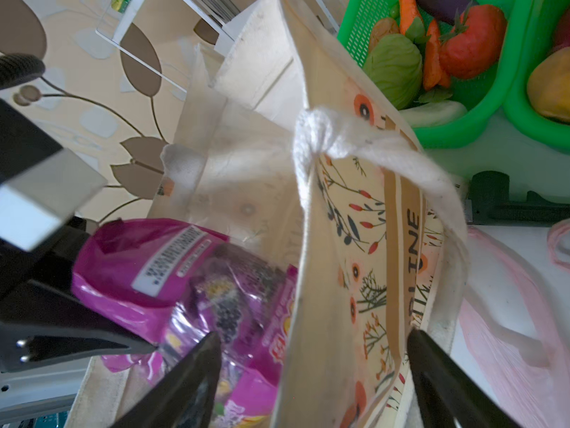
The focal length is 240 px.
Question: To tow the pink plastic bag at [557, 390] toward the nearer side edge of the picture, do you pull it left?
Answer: No

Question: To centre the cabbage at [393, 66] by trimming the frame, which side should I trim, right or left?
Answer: Left

